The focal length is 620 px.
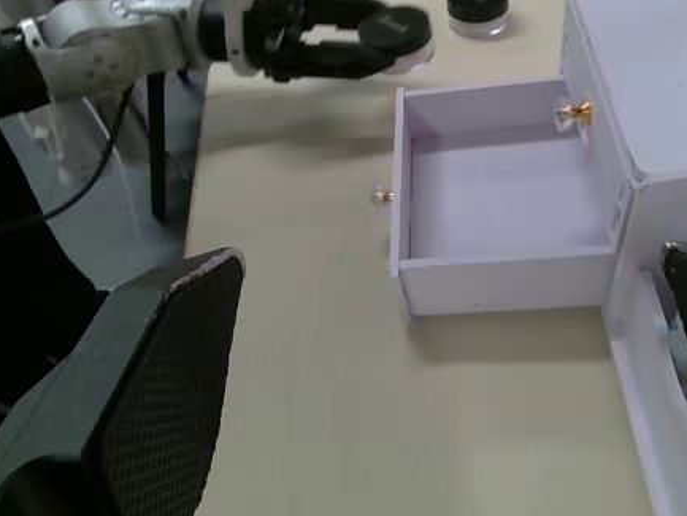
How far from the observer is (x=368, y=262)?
1.296ft

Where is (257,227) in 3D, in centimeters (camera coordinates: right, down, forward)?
(-5.7, -2.1, 42.9)

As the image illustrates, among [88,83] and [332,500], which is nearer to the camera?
[332,500]

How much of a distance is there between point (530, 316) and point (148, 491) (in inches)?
12.15

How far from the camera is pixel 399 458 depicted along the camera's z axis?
0.32 m

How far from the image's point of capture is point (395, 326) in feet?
1.20

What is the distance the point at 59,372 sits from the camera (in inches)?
2.68

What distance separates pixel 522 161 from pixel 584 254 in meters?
0.11

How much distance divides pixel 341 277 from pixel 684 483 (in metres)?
0.22

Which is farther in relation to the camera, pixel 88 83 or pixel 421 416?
pixel 88 83

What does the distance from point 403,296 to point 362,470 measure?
0.09m

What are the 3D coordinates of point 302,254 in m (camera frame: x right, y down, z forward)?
(-0.026, -0.002, 0.410)

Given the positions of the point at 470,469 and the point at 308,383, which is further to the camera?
the point at 308,383

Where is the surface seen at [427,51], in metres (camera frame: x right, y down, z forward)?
(0.058, -0.144, 0.422)

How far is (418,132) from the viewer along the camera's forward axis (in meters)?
0.42

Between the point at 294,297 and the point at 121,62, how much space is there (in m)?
0.21

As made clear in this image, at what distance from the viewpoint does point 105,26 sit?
0.42 m

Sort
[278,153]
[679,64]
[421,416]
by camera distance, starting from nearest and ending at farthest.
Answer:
[679,64], [421,416], [278,153]

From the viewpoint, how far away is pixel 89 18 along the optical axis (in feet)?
1.41

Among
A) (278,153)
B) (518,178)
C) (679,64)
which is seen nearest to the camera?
(679,64)

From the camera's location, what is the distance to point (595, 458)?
0.985 feet

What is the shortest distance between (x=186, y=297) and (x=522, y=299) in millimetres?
285

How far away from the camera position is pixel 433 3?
549 mm
